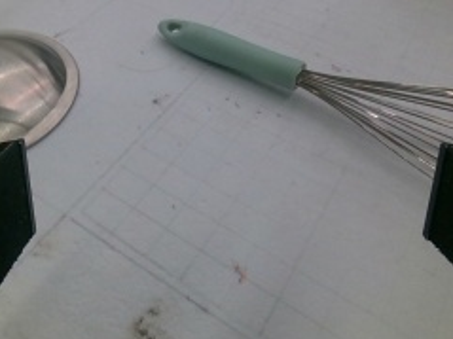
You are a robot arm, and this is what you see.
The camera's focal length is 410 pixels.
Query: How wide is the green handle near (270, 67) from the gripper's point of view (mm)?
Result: Probably around 23 millimetres.
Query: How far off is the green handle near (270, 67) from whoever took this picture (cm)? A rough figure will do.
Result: Somewhere near 30 centimetres.
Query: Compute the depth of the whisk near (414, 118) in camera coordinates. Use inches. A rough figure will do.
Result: That's 12 inches.
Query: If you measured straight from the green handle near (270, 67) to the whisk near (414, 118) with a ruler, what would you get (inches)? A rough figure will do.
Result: They're about 4 inches apart.
